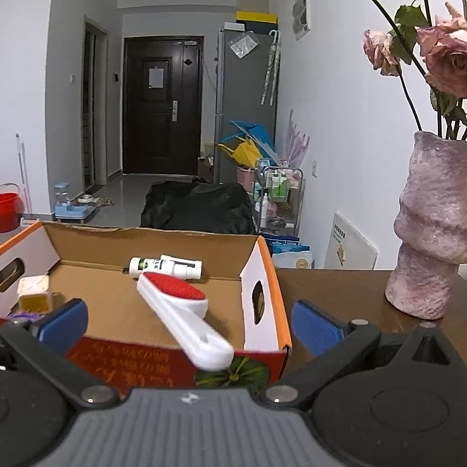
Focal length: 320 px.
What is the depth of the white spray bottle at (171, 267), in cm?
43.9
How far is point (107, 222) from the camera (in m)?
2.771
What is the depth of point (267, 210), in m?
1.913
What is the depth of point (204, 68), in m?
4.117
